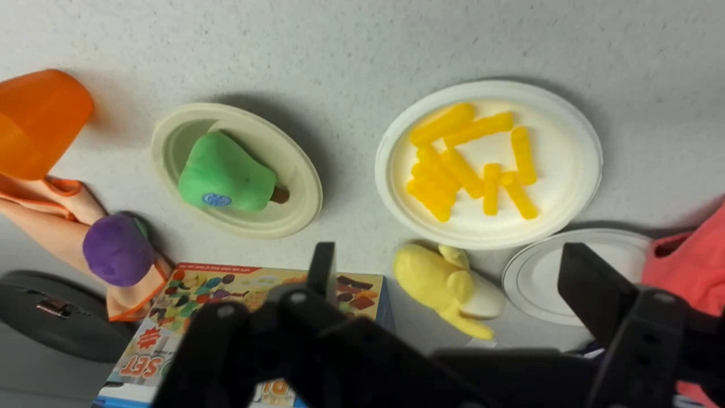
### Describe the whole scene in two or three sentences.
A pale speckled surface is laid out with plates and toy food, including a green pear-shaped fruit in an oval dish and yellow sticks on a white plate. Around them are an orange cup, a purple round toy, a partly peeled toy banana, a colourful box and some cloth at the sides. A black gripper reaches in from the bottom of the view.

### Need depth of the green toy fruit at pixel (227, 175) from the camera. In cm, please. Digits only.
35.1

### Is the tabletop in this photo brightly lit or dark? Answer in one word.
Bright

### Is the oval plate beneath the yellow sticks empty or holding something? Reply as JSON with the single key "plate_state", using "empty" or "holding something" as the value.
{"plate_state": "holding something"}

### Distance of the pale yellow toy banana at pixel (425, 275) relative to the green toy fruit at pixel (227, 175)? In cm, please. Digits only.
20.7

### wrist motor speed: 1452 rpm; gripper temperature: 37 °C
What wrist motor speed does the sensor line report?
1452 rpm

